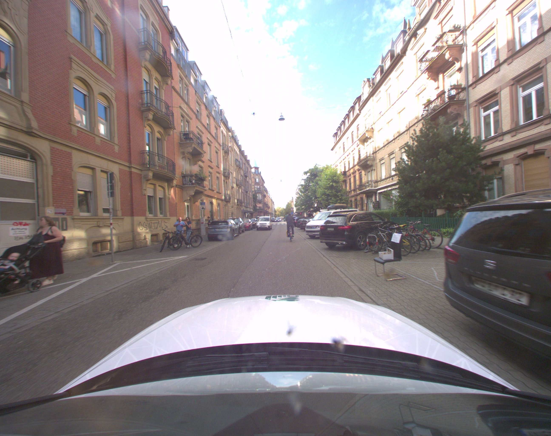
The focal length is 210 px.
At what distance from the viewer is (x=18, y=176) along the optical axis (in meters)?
7.15

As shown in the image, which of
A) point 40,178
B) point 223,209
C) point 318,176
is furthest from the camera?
point 318,176

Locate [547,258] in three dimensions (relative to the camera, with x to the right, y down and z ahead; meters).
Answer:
(2.13, 0.33, 1.64)

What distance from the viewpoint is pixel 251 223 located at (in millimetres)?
28008

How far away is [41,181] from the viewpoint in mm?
7082

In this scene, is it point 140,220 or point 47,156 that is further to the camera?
point 140,220

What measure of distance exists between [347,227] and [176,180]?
12.6m

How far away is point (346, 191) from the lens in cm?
3609

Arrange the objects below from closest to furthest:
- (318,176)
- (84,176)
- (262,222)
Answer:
(84,176) < (262,222) < (318,176)

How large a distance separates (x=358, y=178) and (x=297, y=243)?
919 inches

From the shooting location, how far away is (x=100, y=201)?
9209mm

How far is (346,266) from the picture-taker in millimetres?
6250

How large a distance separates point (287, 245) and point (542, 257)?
970 centimetres

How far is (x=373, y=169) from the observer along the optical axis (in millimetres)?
25615

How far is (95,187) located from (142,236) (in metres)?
3.42

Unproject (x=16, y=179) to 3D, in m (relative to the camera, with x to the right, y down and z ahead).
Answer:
(-8.34, -1.16, 6.55)

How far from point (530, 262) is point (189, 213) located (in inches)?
770

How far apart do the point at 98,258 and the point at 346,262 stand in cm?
938

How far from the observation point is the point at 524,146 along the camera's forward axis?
32.9 feet

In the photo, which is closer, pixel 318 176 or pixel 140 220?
pixel 140 220

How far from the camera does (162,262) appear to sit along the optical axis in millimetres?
7397

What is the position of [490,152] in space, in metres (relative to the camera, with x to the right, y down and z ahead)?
(11.73, -3.51, 11.46)

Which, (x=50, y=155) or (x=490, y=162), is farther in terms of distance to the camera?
(x=490, y=162)
